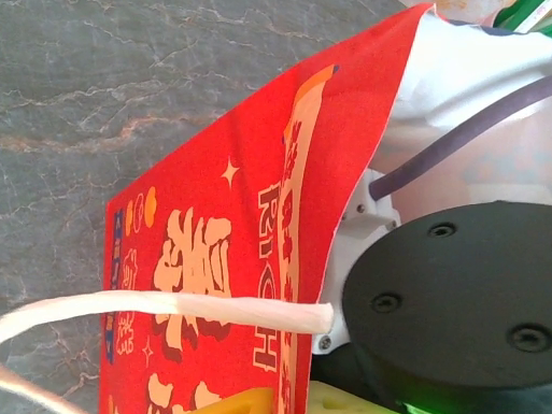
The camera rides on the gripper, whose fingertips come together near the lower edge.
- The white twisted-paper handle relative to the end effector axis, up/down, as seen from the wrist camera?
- up: 1.1 inches
